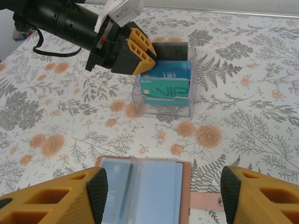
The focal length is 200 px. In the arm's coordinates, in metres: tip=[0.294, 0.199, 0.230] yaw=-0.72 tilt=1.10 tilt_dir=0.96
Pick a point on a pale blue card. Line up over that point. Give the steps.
Pale blue card: pixel (112, 186)
Spot straight below the gripper: (198, 222)
Gap right in the picture ≈ -0.124 m
Gap up in the picture ≈ 0.050 m
Picture right, in the arm's axes = (cos(yaw), sin(yaw)) = (cos(-0.72), sin(-0.72)) = (0.752, -0.659)
Picture up, in the arm's axes = (-sin(yaw), cos(yaw)) = (0.659, 0.752)
Move = gap right × picture right + gap up × picture up = -0.124 × (0.752, -0.659) + 0.050 × (0.659, 0.752) = (-0.060, 0.119) m
Goal = tip + move = (0.294, 0.199) + (-0.060, 0.119) = (0.234, 0.318) m
Length of the move = √((-0.060)² + 0.119²) = 0.133 m
Lined up before the move (within 0.02 m)? 0.133 ≥ 0.02, so no
